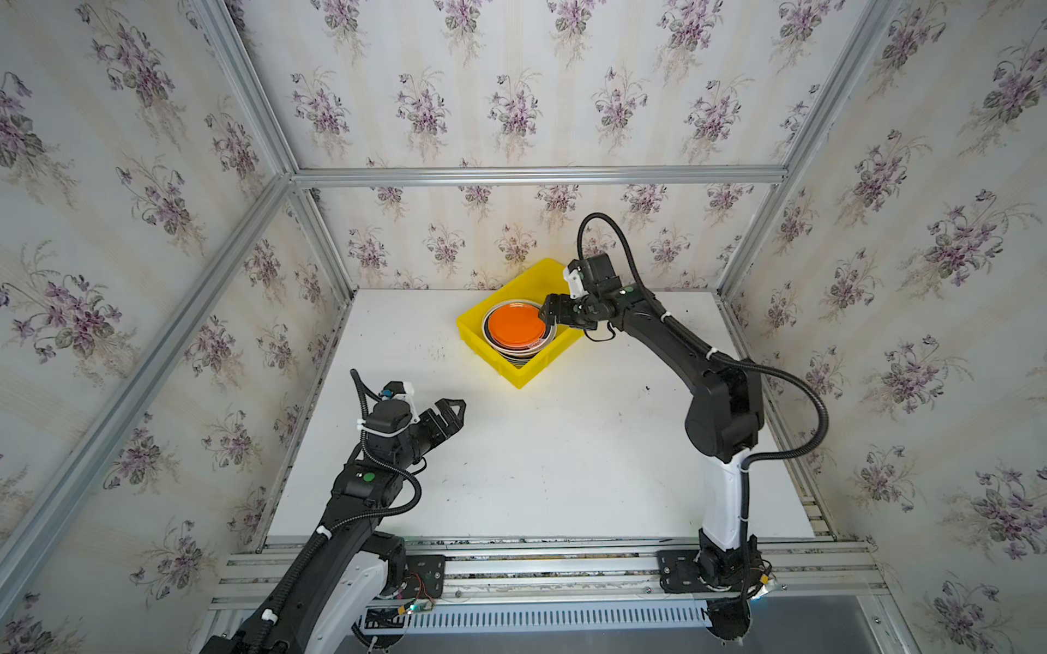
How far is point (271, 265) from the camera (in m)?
0.92
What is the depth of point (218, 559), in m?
0.73
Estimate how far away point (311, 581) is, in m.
0.45
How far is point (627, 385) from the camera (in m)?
1.03
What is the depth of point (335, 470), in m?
0.60
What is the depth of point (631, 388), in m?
1.02
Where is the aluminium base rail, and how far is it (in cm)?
(501, 584), 73.8 cm
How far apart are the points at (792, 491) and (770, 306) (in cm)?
48.1
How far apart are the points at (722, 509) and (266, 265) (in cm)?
102.6
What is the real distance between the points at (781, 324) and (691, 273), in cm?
30.7
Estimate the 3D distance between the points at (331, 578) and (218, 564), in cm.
44.9
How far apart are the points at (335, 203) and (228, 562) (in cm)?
87.5
